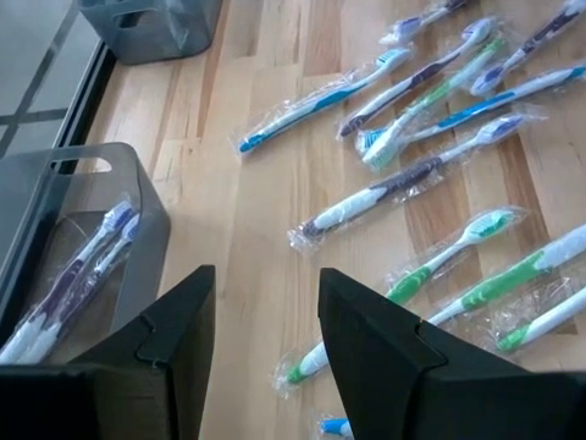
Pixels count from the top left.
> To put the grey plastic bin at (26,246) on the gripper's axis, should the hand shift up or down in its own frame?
down
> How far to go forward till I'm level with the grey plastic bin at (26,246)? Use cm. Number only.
23.3
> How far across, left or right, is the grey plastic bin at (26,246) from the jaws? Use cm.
left: 20.1
